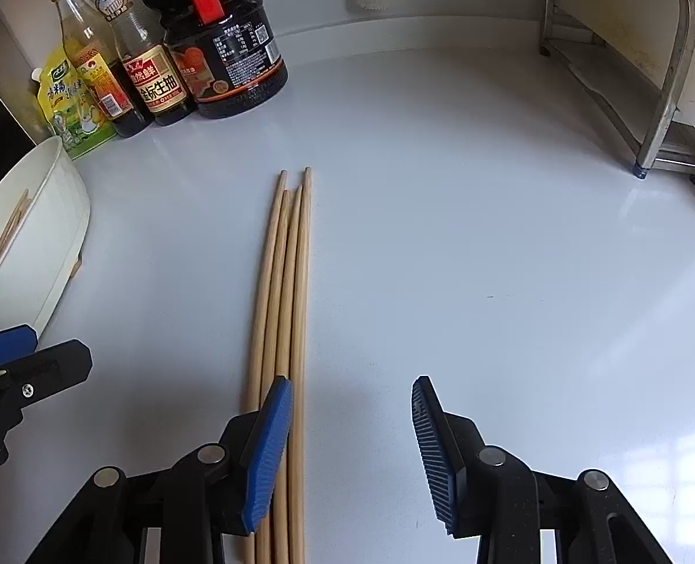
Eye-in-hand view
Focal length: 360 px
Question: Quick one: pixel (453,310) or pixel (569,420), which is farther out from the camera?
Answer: That's pixel (453,310).

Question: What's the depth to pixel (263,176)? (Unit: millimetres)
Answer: That's 248 mm.

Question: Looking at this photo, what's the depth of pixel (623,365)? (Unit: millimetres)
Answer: Looks like 132 mm.

